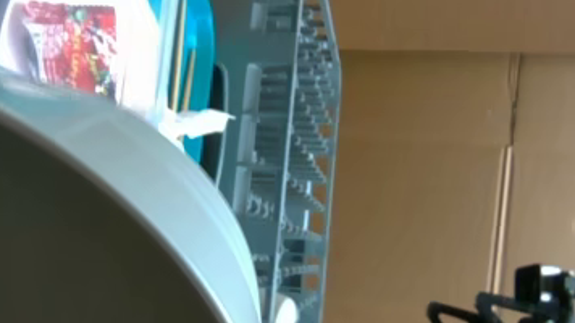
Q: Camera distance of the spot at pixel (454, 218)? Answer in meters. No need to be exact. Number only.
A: 1.12
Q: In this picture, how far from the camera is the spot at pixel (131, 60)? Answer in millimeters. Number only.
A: 366
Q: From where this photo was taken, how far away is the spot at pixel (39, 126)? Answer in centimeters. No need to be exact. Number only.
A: 7
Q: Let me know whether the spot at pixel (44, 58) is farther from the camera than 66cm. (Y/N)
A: N
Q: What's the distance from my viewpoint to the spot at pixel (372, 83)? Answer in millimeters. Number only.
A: 1203
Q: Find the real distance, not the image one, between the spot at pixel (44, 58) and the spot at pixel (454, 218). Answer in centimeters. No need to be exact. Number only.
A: 99
